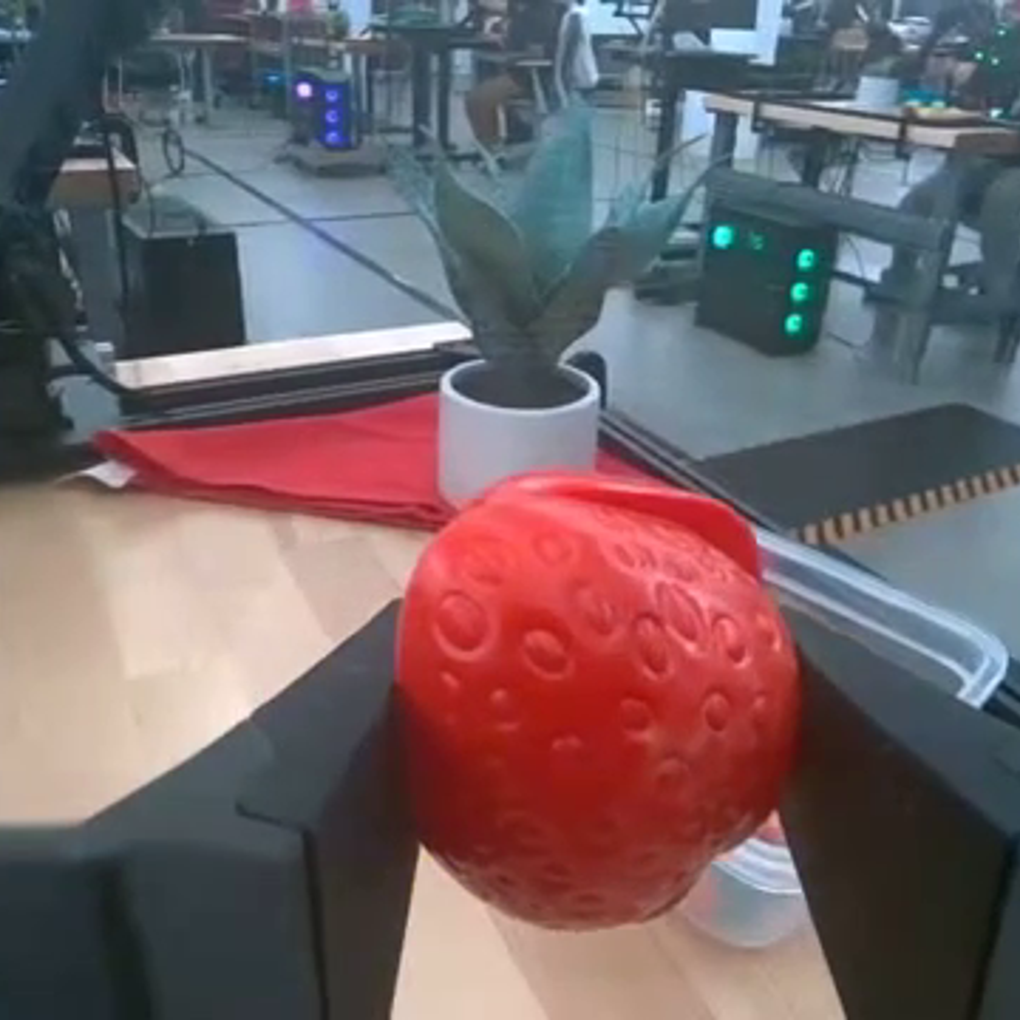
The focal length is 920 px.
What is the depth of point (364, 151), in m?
5.408
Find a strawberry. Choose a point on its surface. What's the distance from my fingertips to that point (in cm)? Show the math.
Where the fingertips would meet: at (594, 659), depth ≈ 10.9 cm
Strawberry: at (590, 695), depth ≈ 8.1 cm
Ahead = object depth - fingertip depth = 8.1 - 10.9 = -2.8 cm
Right of the fingertips ≈ -0.3 cm
Down from the fingertips ≈ -0.2 cm
Total distance = √(ahead² + right² + down²) = √((-2.8)² + (-0.3)² + (-0.2)²) = 2.8 cm
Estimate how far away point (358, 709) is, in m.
0.074
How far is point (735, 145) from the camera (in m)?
3.914
